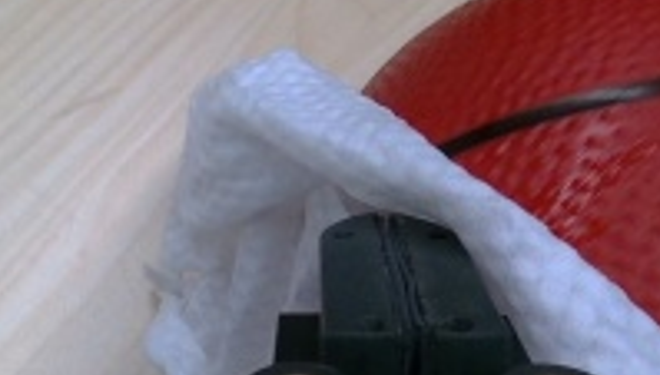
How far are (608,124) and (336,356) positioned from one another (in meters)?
0.051

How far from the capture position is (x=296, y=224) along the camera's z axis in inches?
5.49

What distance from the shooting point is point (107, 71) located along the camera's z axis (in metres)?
0.248

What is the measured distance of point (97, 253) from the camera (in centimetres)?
20.7

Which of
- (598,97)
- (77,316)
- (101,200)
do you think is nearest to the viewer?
(598,97)

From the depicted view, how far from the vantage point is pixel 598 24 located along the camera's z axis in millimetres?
115

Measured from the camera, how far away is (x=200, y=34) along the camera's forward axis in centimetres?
26.3

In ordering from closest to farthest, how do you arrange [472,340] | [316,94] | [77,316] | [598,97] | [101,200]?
[472,340] → [598,97] → [316,94] → [77,316] → [101,200]

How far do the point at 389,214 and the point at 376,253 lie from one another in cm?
2.0

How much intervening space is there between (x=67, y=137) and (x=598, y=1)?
0.549 ft

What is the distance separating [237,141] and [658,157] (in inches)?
2.83

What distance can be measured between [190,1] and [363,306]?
0.212 metres

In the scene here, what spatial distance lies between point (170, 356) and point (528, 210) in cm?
11.8

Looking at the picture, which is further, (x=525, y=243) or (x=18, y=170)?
(x=18, y=170)

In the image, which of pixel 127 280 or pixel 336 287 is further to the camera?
pixel 127 280

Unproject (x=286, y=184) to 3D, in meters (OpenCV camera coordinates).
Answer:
(-0.008, 0.000, 0.133)

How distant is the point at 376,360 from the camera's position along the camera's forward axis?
0.079 meters

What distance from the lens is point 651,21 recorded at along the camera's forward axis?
11.2 cm

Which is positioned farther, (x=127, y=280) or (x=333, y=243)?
(x=127, y=280)

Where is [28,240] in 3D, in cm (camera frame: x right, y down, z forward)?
(-8.7, 1.6, 20.6)

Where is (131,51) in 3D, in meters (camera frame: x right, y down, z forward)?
(-0.069, -0.047, 0.254)

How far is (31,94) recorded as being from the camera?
0.237m

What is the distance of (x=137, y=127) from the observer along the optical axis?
235 millimetres
